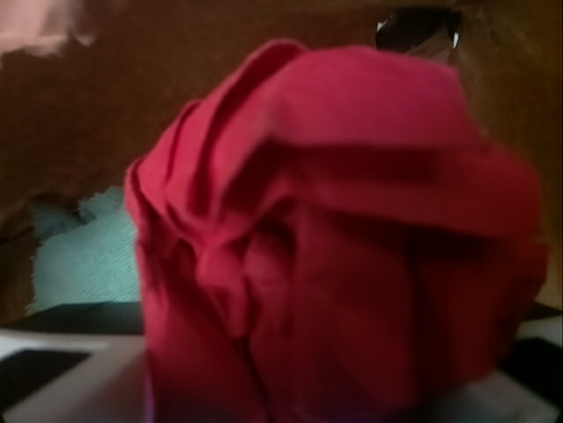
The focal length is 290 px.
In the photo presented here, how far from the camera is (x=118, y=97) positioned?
13.0 cm

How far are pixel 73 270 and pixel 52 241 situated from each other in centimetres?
1.9

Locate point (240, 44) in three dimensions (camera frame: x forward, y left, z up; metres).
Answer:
(0.130, 0.013, 0.078)

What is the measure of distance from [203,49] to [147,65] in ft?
0.082

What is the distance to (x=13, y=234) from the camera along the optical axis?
0.162 meters

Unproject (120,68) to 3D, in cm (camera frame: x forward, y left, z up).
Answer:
(11.7, 6.2, 6.2)

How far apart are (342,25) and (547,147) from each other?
0.101 metres

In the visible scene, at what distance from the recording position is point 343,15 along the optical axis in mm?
129

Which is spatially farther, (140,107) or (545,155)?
(140,107)

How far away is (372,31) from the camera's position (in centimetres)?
13.6

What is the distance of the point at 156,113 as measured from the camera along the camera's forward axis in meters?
0.145

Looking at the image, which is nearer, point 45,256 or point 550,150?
point 550,150

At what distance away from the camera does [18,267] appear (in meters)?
0.164

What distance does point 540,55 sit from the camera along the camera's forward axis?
0.265 ft

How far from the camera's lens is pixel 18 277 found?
0.163 meters

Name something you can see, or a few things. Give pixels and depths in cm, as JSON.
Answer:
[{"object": "teal cloth", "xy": [83, 255], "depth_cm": 13.3}]
